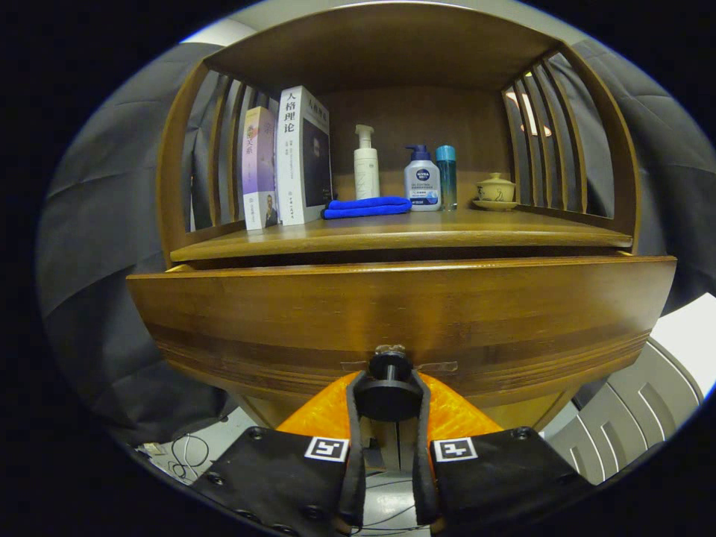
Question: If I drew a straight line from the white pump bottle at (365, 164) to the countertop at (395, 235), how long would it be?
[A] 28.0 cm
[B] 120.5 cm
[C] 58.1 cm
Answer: A

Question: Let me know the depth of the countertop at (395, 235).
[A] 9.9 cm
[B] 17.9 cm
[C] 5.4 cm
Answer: B

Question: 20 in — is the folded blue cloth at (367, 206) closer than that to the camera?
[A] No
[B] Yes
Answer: B

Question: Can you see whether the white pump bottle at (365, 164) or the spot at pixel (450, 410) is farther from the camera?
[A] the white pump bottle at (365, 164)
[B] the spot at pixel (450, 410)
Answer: A

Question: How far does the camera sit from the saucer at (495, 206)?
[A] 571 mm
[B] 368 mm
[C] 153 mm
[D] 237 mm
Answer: B

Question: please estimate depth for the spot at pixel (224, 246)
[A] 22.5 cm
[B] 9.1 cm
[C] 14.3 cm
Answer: A

